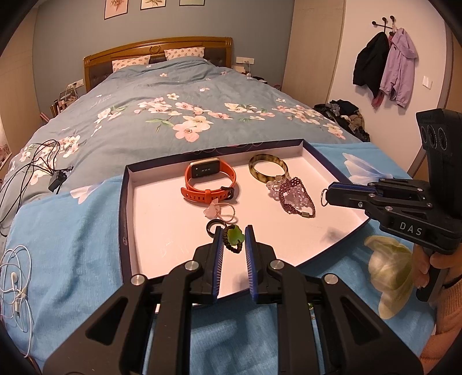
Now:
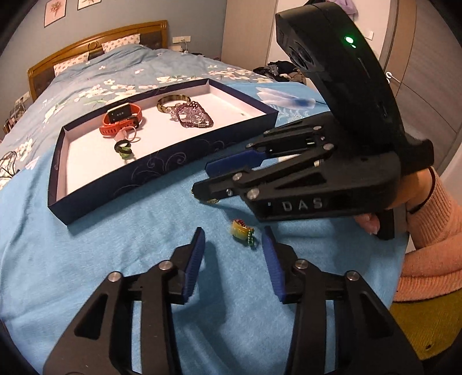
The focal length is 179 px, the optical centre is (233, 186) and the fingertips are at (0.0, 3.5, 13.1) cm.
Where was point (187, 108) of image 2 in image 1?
[288, 185]
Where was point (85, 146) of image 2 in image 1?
[158, 204]
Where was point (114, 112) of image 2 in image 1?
[199, 166]
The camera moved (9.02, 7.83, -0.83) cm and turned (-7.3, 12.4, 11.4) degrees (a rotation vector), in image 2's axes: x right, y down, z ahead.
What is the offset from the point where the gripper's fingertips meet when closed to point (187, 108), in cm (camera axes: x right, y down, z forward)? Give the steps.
In image 1: (288, 185)
Lens distortion: too large to triangulate
Estimated depth ≈ 24.0 cm
Right of the camera ≈ -6.8 cm
Down from the camera ≈ -11.5 cm
Offset = (right, down, depth) - fingertips = (-6.8, -11.5, 24.0) - (0.0, 3.5, 13.1) = (-6.8, -15.0, 10.9) cm
Between the fingers? no
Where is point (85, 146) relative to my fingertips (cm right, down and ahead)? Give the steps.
In image 1: (158, 204)
Lens distortion: too large to triangulate
Estimated depth ≈ 18.9 cm
Right of the camera ≈ -21.7 cm
Down from the camera ≈ -5.8 cm
Offset = (right, down, depth) - fingertips = (-21.7, -5.8, 18.9) - (0.0, 3.5, 13.1) = (-21.7, -9.3, 5.8) cm
Between the fingers? no
